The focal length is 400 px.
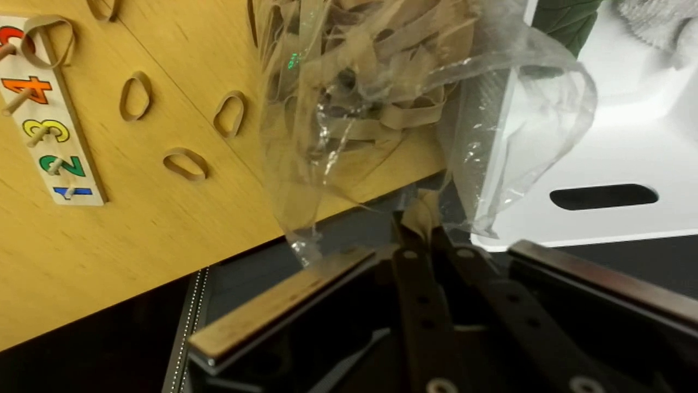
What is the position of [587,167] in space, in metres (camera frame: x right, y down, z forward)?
(0.259, -0.031, 0.434)

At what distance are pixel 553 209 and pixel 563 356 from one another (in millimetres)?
357

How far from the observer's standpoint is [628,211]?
0.383 m

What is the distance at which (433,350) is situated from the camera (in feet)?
0.256

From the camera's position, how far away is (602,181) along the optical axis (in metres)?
0.419

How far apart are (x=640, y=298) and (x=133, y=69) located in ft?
1.360

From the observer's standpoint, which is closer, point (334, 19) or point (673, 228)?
point (334, 19)

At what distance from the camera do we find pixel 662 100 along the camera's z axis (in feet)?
1.473

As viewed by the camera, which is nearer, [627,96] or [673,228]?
[673,228]

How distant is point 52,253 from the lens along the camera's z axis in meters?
0.535

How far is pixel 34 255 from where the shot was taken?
535mm

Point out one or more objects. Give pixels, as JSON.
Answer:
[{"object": "folded tan band", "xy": [422, 212]}]

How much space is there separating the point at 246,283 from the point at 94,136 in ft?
0.941

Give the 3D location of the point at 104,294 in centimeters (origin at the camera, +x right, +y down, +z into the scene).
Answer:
(-36.9, 14.8, 60.6)

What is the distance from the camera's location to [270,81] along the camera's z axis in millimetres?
246

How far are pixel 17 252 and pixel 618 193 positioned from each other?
726mm

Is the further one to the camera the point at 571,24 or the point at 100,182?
the point at 100,182

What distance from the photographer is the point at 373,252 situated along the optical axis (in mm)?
128
